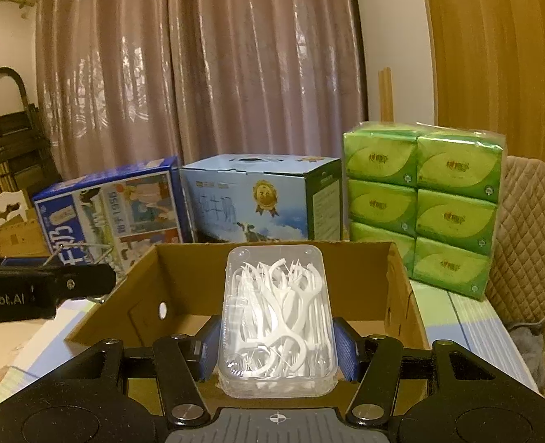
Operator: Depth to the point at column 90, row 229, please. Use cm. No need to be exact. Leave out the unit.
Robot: 47
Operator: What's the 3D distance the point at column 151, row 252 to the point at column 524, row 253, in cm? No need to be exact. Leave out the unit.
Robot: 75
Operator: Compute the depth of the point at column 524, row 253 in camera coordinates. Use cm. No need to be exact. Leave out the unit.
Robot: 53
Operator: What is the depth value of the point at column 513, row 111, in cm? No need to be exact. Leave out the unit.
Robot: 48
